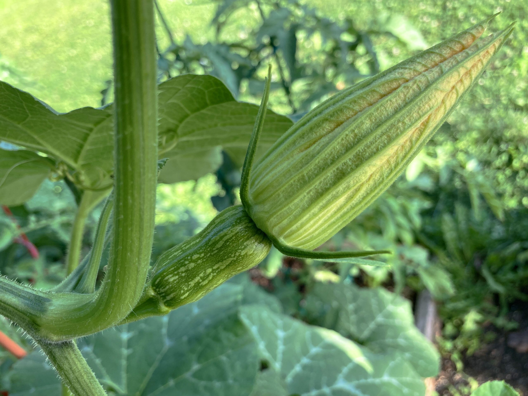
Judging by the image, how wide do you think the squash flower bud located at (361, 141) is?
approximately 3.2cm

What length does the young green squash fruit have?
approximately 3.9cm

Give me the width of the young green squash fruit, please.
approximately 1.8cm

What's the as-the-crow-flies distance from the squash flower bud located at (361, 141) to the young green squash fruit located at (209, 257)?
approximately 6.1cm

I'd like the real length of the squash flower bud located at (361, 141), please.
approximately 9.9cm

